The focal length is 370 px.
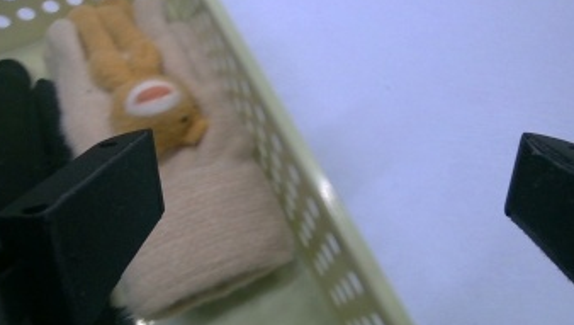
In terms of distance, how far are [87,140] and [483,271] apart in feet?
0.69

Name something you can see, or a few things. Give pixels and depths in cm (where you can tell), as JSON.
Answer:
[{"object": "beige knitted glove", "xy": [208, 213], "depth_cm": 16.2}, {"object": "basket wall", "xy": [325, 232]}]

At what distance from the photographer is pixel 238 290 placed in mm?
186

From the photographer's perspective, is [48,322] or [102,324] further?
[102,324]

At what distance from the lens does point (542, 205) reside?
3.04 inches

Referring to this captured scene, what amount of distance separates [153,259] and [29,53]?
189 millimetres

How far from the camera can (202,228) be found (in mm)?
160

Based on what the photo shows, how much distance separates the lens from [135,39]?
0.21m

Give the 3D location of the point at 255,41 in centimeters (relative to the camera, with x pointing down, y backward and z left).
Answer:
(-8.4, -25.6, 2.1)

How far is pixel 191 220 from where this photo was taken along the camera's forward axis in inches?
6.31

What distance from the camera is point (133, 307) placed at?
0.15 m

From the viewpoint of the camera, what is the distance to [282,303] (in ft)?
0.60

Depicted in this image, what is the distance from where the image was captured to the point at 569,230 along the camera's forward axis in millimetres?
71

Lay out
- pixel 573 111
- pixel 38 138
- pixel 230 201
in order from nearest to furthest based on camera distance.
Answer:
pixel 230 201 → pixel 38 138 → pixel 573 111

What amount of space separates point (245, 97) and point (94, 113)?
0.08 meters

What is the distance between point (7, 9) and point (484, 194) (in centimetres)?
31.1

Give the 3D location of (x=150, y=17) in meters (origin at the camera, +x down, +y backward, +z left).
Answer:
(-0.086, -0.222, 0.081)

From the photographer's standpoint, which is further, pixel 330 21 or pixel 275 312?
pixel 330 21
